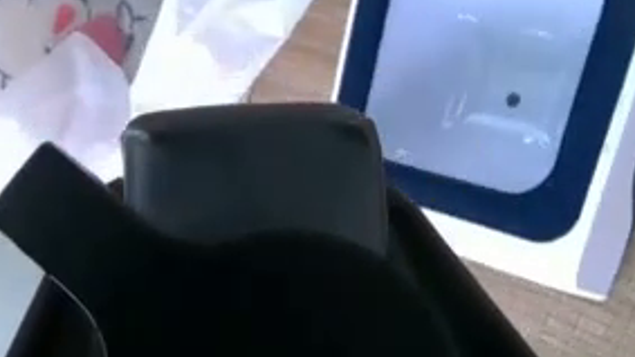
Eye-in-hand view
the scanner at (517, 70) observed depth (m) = 0.227
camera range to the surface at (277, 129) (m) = 0.097
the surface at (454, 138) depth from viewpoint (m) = 0.236
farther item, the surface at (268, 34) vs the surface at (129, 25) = surface at (129, 25)
